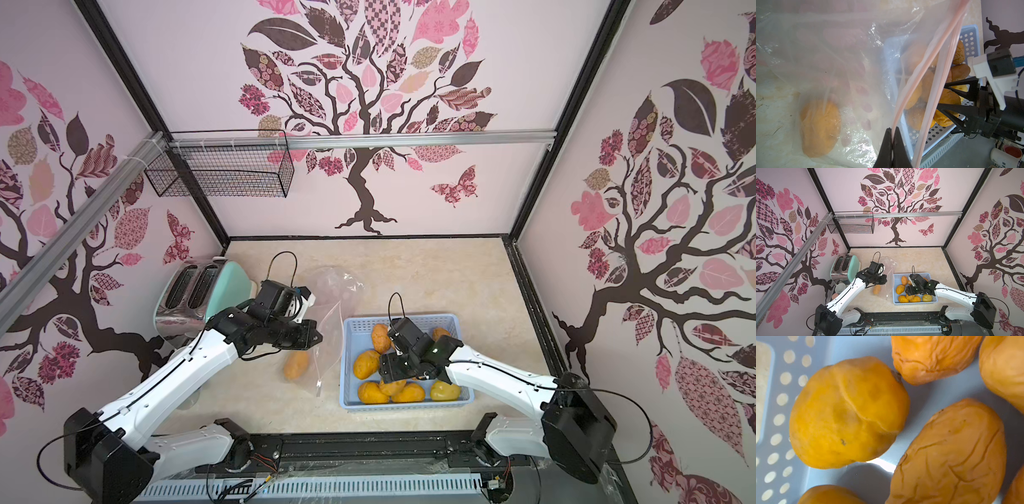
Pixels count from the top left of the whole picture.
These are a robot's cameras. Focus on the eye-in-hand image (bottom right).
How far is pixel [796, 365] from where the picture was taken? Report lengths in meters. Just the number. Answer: 0.163
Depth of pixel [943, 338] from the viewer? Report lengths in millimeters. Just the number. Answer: 100
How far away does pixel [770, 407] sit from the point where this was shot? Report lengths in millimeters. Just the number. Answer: 156
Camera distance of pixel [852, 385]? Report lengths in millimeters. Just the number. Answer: 116
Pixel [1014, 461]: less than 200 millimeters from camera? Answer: Yes
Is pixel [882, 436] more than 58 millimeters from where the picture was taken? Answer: Yes
